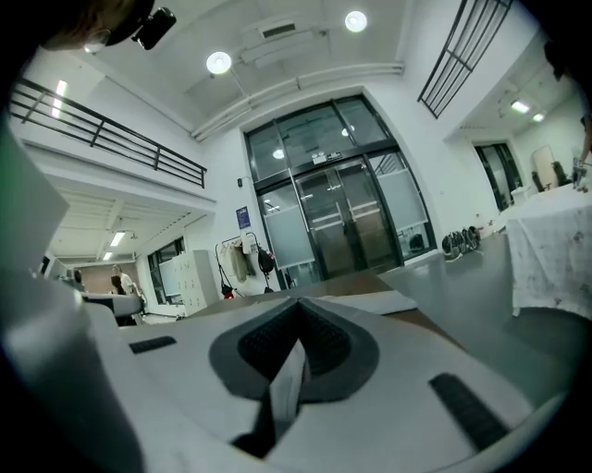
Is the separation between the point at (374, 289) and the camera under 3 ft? Yes.
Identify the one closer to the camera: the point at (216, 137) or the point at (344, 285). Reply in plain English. Between the point at (216, 137) and the point at (344, 285), the one that comes first in depth is the point at (344, 285).
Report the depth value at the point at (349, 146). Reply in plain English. The photo places the point at (349, 146) at a depth of 9.2 ft.
